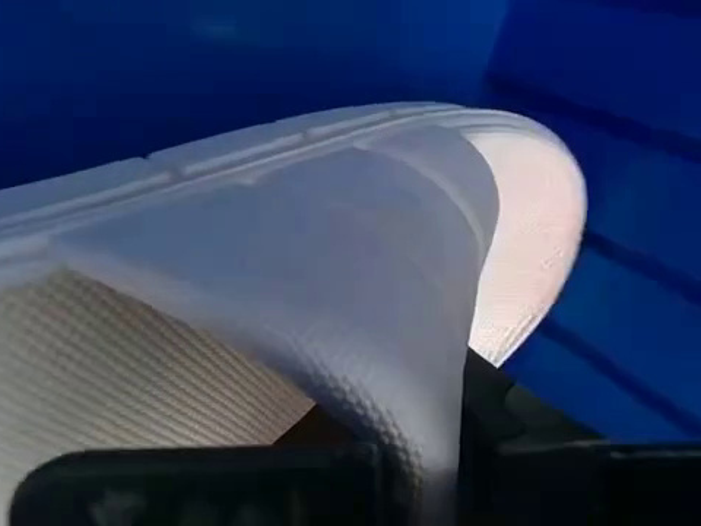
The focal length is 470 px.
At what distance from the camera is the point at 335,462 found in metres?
0.04

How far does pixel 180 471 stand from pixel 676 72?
0.14m

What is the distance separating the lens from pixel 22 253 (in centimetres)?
8.0

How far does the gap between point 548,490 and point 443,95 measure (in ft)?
0.43

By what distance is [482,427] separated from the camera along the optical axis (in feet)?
0.21

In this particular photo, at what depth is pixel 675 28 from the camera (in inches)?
4.52

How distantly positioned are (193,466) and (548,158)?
0.392 ft

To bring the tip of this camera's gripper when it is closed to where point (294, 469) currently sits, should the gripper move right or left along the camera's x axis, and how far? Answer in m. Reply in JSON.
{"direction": "left", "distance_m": 0.020}

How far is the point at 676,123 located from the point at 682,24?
2.4 centimetres

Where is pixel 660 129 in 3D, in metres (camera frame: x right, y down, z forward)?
(0.082, -0.035, 0.121)

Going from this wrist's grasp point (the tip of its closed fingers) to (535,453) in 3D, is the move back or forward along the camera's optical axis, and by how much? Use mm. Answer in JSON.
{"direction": "back", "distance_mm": 58}

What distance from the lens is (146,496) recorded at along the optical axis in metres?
0.04

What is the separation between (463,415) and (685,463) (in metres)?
0.04

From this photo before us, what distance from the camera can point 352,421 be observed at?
0.06 metres

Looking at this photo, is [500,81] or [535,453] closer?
[535,453]

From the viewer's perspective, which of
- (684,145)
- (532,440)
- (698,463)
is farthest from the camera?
(684,145)

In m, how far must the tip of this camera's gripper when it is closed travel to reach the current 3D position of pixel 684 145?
0.09

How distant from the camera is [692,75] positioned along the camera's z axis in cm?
11.3

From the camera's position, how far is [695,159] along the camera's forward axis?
0.381ft

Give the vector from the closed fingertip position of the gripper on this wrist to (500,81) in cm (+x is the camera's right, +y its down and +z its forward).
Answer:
(3.4, -7.8, 4.7)

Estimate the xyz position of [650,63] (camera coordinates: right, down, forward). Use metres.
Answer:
(0.079, -0.053, 0.120)

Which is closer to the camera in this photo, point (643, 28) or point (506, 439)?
point (506, 439)

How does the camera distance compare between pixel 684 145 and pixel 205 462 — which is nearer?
pixel 205 462

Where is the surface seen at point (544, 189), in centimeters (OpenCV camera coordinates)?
(5.4, -2.1, 13.1)

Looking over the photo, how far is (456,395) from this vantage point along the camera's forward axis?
0.233 feet

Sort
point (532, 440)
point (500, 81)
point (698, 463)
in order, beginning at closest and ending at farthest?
point (698, 463)
point (532, 440)
point (500, 81)

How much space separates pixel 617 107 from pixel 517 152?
0.116ft
